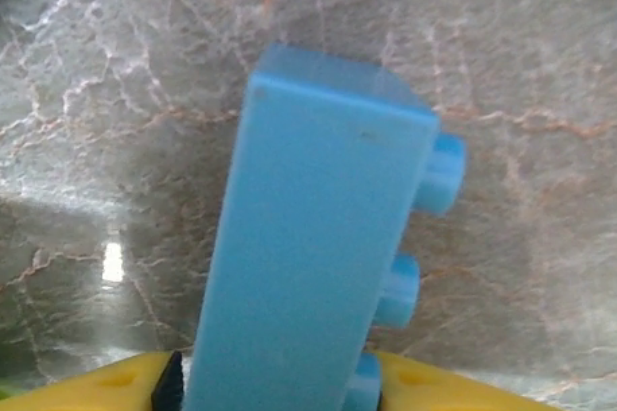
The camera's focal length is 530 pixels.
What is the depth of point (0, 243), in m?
0.096
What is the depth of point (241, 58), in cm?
8.1
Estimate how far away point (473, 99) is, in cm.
8.1
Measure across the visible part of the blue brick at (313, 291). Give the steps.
True span ≈ 2.6 cm
Endpoints: (211, 271), (410, 311)
Span in pixels = sqrt((410 - 211)^2 + (311 - 271)^2) = 203 px
